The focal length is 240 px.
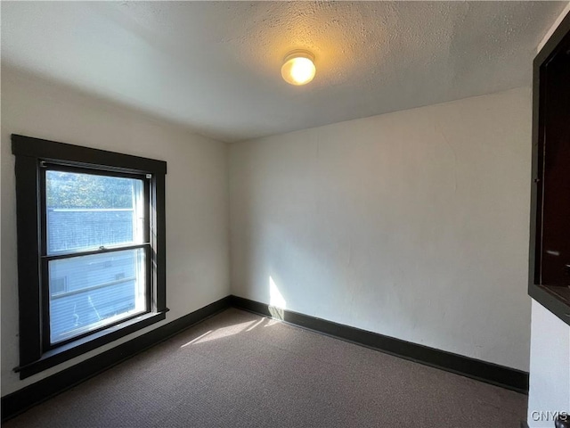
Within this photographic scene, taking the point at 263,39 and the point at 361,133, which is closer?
the point at 263,39

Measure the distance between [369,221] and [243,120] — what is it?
5.44 feet

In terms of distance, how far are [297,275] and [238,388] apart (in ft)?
4.20

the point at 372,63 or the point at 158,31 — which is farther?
the point at 372,63

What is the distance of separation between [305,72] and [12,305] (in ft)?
8.08

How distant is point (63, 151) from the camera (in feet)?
5.96

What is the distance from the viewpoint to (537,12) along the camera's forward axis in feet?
3.63

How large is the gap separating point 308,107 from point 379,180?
3.22 feet

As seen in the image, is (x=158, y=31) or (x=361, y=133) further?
(x=361, y=133)

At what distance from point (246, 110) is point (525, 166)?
2288 millimetres

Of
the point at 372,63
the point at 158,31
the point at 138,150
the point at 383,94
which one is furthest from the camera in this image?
the point at 138,150

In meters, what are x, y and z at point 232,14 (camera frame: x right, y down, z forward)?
(-0.25, -0.94, 1.12)

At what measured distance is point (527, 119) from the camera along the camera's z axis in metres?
1.76

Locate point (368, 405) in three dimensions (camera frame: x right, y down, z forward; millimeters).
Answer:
(603, 1383, 1718)

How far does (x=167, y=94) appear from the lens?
191 cm

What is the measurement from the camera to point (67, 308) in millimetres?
1961

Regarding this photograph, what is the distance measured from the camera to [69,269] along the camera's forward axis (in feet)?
6.42

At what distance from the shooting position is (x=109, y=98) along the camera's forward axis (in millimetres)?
1979

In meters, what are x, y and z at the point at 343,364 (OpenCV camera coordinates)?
(0.53, 1.37, 2.16)

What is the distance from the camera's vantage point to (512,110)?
181 cm

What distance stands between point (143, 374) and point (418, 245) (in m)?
2.66

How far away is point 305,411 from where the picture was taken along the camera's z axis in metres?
1.66

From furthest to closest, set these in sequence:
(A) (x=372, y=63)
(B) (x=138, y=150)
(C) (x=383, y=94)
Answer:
(B) (x=138, y=150) → (C) (x=383, y=94) → (A) (x=372, y=63)
